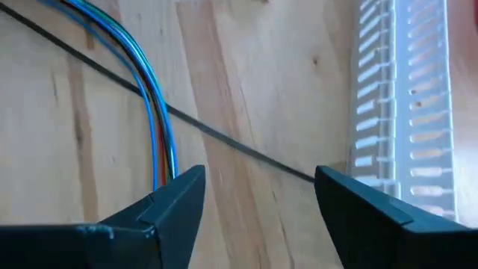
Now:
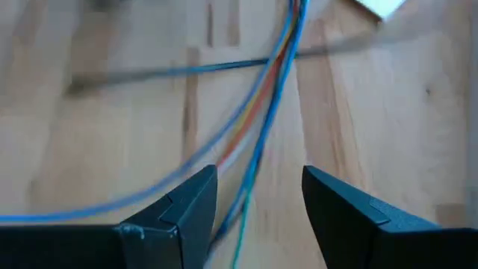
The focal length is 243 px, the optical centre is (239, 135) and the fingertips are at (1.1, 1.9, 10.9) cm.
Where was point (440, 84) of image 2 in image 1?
[324, 51]
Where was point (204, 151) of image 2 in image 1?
[100, 161]
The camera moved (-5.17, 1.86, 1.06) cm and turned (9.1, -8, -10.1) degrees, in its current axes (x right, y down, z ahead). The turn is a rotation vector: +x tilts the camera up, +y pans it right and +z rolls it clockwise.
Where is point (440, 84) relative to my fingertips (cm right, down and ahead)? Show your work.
Same point in image 1: (324, 51)
Lens distortion: small
With the camera's turn undone = (324, 51) rotated by (-9.1, 8, 10.1) degrees = (371, 108)
Disparity in x = 371 - 440 = -69 px
Pixels from centre = 371 - 239 = 132 px
Depth = (focal length * move right - pixels from centre * move ahead) / disparity = (243 * (-5.17) - 132 * 1.06) / (-69) = (-1256.31 - 139.92) / (-69) = -1396.23 / (-69) = 20.2 cm
Right of the camera: about 16.9 cm
Down from the camera: about -4.3 cm
Offset = (right, down, depth) - fingertips = (16.9, -4.3, 20.2) - (1.1, 1.9, 10.9) = (15.8, -6.2, 9.3) cm
Between the fingers? no
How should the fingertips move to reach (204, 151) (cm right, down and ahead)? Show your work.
Same point in image 1: (100, 161)
Lens distortion: small
With the camera's turn undone = (100, 161) rotated by (-9.1, 8, 10.1) degrees = (134, 177)
Disparity in x = 134 - 204 = -70 px
Pixels from centre = 134 - 239 = -105 px
Depth = (focal length * move right - pixels from centre * move ahead) / disparity = (243 * (-5.17) - (-105) * 1.06) / (-70) = (-1256.31 - (-111.3)) / (-70) = -1145.01 / (-70) = 16.4 cm
Right of the camera = (x - centre x) * depth / focal length = (204 - 239) * 16.4 / 243 = -2.4 cm
Down from the camera = (y - centre y) * depth / focal length = (151 - 135) * 16.4 / 243 = 1.1 cm
Offset = (right, down, depth) - fingertips = (-2.4, 1.1, 16.4) - (1.1, 1.9, 10.9) = (-3.5, -0.8, 5.5) cm
Between the fingers? no
